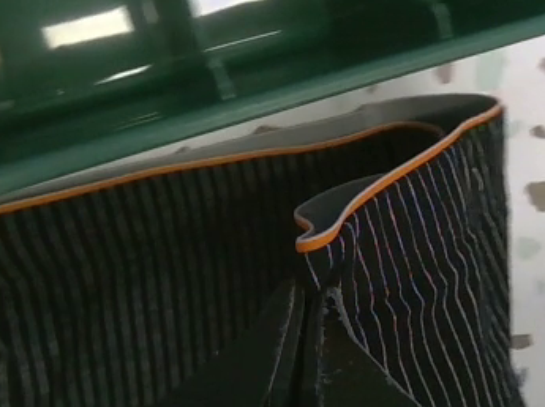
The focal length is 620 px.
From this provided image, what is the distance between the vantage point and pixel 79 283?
0.679ft

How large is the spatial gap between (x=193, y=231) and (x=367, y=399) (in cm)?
14.2

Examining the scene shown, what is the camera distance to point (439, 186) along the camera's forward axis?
0.19 m

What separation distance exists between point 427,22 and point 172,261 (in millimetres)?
113

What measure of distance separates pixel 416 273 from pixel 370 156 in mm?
57

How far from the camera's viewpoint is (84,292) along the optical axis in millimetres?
208

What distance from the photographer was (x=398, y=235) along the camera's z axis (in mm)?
184

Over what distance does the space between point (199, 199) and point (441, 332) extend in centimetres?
9.3

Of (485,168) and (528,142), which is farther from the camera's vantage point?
(528,142)

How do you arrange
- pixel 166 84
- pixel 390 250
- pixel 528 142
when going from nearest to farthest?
pixel 390 250 < pixel 166 84 < pixel 528 142

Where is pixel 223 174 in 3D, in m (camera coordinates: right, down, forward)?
(-0.016, -0.010, 0.215)

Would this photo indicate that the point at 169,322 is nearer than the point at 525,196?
Yes

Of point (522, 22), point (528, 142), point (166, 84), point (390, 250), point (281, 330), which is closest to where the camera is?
point (281, 330)

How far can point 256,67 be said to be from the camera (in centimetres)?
20.4

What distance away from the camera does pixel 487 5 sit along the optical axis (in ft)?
0.63

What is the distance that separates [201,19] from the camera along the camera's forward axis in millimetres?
212

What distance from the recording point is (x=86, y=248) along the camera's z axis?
0.677ft

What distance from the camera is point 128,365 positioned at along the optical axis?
212 mm

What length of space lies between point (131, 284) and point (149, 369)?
0.03 m

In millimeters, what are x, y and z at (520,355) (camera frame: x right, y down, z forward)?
(116, 72, 278)

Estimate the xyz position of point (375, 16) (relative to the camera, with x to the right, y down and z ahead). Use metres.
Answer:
(0.034, -0.062, 0.201)

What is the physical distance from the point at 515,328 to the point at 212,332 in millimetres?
145

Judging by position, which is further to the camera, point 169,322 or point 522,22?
point 169,322
